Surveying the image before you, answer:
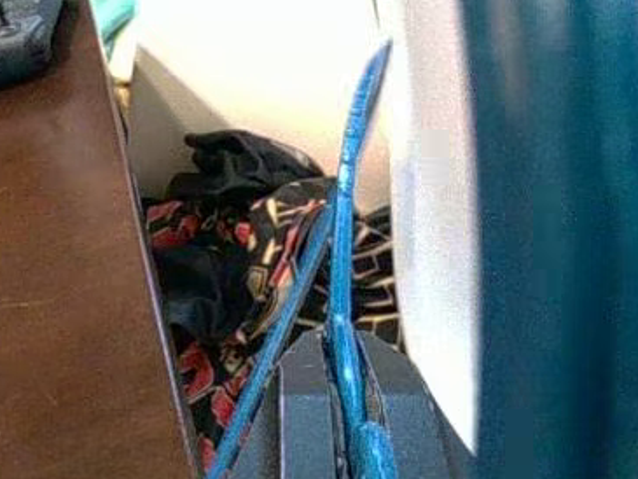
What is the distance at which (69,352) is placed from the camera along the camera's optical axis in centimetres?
28.3

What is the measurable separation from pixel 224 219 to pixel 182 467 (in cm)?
51.6

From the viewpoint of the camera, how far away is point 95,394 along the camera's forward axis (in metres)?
0.263

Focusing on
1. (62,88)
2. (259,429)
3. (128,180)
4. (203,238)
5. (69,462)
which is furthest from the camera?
(203,238)

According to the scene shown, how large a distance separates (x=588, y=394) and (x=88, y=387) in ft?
0.796

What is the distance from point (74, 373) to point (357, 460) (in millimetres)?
226

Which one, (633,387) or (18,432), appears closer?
(633,387)

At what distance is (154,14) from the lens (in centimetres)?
74.0

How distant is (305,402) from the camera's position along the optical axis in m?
0.082

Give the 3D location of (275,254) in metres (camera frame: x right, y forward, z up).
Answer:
(-0.042, 0.658, -0.014)

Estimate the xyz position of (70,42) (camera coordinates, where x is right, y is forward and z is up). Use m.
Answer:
(-0.199, 0.564, 0.157)

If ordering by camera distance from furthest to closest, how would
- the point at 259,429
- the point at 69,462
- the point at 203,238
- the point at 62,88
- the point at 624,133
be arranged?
the point at 203,238 > the point at 62,88 > the point at 69,462 > the point at 259,429 > the point at 624,133

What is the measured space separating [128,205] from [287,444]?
30.0cm

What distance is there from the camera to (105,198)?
369 millimetres

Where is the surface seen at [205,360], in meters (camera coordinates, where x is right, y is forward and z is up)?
(-0.102, 0.628, -0.108)

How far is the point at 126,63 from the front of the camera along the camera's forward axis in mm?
750

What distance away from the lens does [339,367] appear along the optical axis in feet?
0.289

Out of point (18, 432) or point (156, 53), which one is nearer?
point (18, 432)

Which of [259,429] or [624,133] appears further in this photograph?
[259,429]

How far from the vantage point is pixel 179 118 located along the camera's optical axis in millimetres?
779

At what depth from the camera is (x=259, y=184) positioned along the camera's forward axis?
72.8 centimetres

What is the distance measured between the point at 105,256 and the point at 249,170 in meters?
0.422
